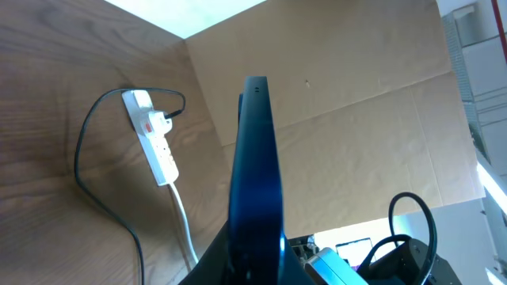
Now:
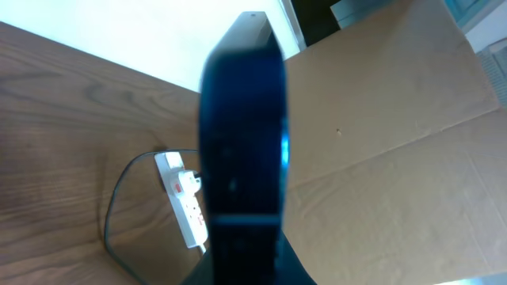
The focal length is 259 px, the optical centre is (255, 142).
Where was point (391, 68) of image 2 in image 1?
[364, 23]
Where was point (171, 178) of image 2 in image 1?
[141, 118]
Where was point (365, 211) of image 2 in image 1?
[324, 159]
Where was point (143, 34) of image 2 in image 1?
out of view
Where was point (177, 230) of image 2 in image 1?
[148, 169]
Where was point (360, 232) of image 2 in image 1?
[317, 177]
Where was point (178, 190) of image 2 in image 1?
[148, 130]
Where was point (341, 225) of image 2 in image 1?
[301, 170]
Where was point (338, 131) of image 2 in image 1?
[307, 82]
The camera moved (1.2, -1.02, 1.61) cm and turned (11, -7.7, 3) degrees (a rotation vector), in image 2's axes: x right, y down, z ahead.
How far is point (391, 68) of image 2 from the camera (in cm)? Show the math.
Same point in image 1: (364, 23)
Lens distortion: small
Without the rotation = (364, 23) rotated by (-11, 7.7, -3) degrees = (393, 67)
Disparity in x = 393 - 391 = 2 px, too small to triangulate
Depth by eye ≈ 78.3 cm
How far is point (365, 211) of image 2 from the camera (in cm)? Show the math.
Same point in image 1: (324, 159)
Lens distortion: small
Without the rotation = (324, 159) rotated by (-11, 7.7, -3) degrees = (368, 207)
Disparity in y = 207 - 211 = -4 px, too small to triangulate
Depth by eye ≈ 81.7 cm
